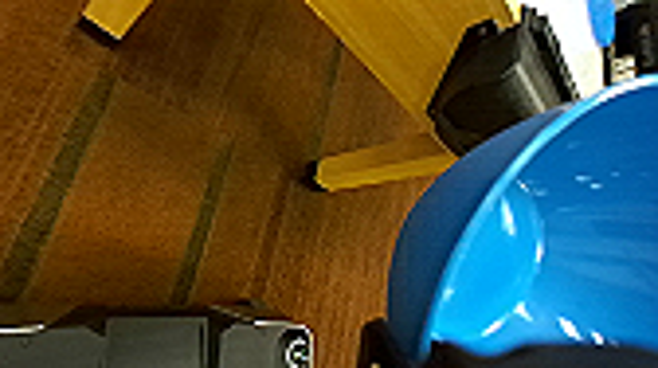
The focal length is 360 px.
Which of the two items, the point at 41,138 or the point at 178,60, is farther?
the point at 178,60

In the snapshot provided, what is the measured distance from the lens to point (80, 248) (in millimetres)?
737

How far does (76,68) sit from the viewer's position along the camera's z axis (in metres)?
0.764

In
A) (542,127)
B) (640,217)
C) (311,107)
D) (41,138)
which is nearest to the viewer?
(542,127)

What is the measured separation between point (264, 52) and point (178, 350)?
34.25 inches

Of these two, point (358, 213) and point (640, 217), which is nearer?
point (640, 217)

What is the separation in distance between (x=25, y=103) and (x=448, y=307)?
2.844 feet

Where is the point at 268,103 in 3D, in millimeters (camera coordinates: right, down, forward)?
(-188, -251, 1109)

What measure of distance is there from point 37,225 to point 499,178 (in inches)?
33.69

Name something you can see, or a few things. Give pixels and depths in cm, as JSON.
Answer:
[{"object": "blue bowl", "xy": [550, 236], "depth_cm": 18.3}]

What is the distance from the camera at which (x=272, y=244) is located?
3.501ft

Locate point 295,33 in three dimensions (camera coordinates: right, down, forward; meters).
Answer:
(-0.114, -0.521, 1.224)

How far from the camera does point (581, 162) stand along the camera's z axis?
159 millimetres

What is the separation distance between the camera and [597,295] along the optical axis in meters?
0.174

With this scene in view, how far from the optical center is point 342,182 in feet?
3.564

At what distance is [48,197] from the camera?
2.328ft

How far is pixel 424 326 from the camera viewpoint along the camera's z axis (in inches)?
4.30

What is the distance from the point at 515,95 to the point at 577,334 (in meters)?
0.184
